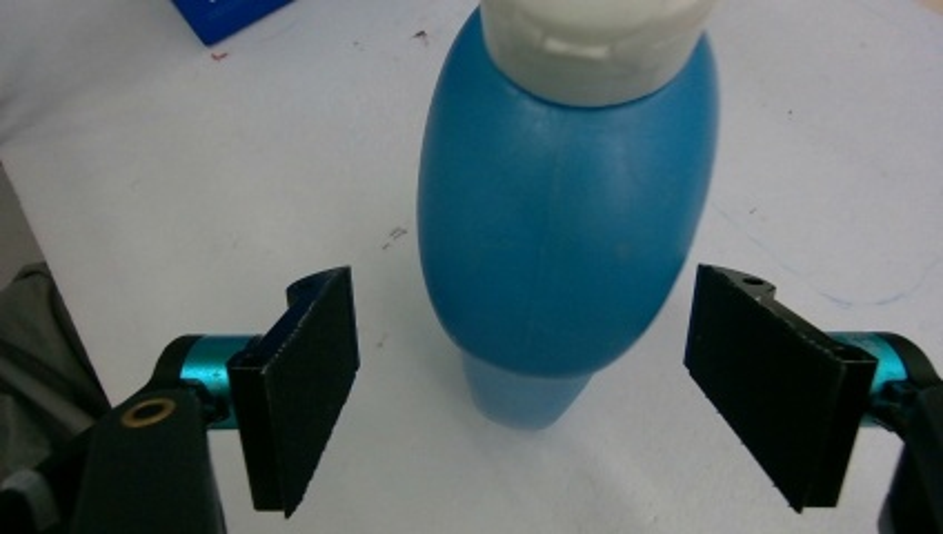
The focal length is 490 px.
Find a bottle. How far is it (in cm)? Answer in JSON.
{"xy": [570, 139], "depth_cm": 7.1}
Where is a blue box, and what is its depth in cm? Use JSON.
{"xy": [210, 23], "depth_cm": 31.2}
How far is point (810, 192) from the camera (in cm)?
25.5
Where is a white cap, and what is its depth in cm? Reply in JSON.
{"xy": [590, 52], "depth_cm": 6.2}
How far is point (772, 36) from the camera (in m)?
0.297
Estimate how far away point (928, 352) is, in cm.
22.1
